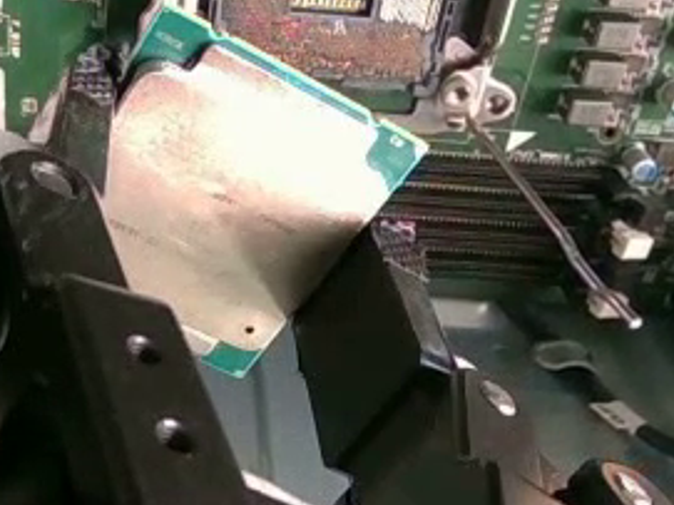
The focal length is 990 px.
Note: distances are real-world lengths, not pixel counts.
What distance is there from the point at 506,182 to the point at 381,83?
4.8cm

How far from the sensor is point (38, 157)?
0.382 ft

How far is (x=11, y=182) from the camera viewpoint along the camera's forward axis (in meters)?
0.108

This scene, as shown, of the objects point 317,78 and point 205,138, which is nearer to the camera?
point 205,138

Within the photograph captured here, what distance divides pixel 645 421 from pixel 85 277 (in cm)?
20.8

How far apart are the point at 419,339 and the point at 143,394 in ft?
0.178

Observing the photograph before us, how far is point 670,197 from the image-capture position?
11.33 inches

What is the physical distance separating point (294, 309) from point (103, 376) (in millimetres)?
79

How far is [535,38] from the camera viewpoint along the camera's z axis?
25.4cm

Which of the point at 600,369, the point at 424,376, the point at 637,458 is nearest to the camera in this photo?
the point at 424,376

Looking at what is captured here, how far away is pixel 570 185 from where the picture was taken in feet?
0.918

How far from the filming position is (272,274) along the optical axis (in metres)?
0.153

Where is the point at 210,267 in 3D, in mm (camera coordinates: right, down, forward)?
(-20, 2, 151)

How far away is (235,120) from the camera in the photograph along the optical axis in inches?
5.47

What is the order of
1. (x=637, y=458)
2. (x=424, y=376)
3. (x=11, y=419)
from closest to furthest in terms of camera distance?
(x=11, y=419), (x=424, y=376), (x=637, y=458)

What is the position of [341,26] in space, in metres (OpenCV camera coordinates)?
(0.001, -0.055, 0.242)

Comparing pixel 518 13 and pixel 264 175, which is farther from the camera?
pixel 518 13

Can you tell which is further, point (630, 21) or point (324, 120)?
point (630, 21)

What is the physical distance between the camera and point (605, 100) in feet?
0.853

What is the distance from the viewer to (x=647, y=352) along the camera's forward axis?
11.67 inches

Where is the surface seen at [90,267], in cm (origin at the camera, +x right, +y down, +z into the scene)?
(-2.6, 0.2, 10.1)

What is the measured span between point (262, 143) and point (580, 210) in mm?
162

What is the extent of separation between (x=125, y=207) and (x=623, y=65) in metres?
0.156
